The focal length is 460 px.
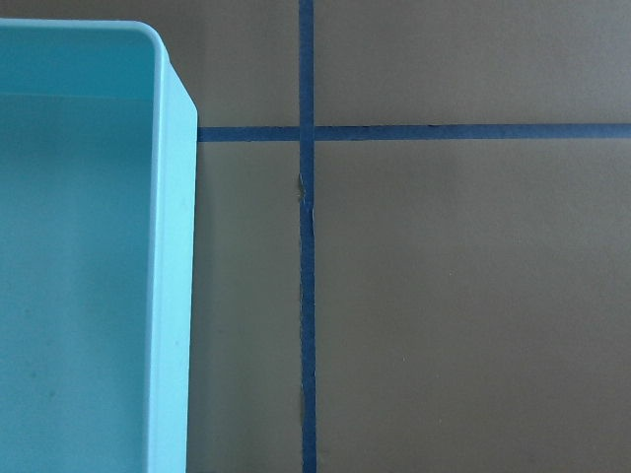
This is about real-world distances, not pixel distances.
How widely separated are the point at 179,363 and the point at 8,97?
0.224 m

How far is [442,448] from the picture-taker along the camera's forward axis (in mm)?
328

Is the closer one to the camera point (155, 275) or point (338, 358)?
point (155, 275)

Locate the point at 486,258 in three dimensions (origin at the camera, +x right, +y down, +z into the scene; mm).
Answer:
(122, 17, 327)

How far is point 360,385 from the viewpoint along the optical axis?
1.074 feet

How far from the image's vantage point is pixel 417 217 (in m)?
0.326

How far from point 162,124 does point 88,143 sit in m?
0.132

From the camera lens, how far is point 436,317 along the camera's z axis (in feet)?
1.074

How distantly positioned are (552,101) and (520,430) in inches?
9.37

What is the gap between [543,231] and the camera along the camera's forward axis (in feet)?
1.073

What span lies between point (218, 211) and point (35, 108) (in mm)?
148

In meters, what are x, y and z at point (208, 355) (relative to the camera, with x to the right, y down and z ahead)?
(-0.077, 0.086, 0.326)

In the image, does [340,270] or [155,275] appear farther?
[340,270]

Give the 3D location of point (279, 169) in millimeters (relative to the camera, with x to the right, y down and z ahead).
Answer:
(-26, -46, 325)

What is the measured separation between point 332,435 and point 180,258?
0.548 ft

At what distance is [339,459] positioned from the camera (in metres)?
0.328

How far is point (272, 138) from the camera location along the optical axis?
0.324 meters

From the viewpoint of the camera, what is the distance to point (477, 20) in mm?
324

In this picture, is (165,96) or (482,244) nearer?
(165,96)

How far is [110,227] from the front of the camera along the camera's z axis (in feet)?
1.056

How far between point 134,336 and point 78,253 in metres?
0.071
